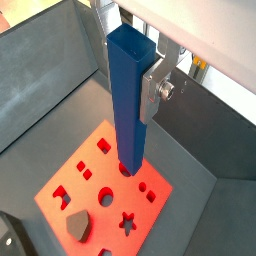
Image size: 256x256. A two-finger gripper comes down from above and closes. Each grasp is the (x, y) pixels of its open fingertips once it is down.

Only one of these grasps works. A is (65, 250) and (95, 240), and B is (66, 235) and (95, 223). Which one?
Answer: B

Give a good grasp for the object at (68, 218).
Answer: [[72, 246], [91, 207]]

